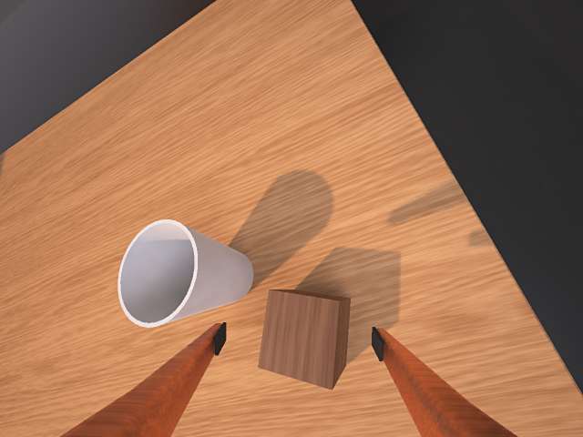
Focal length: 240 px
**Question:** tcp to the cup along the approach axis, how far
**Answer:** 10.2 centimetres

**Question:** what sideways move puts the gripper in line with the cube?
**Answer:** right 0.5 centimetres

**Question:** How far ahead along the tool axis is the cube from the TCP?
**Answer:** 4.2 centimetres

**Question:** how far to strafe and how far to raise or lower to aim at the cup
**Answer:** left 12.7 centimetres / up 0.3 centimetres

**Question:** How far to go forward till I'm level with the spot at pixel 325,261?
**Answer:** 11.3 centimetres

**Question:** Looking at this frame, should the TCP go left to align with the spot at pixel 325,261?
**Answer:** no

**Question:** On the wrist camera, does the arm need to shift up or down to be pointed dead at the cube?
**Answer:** down

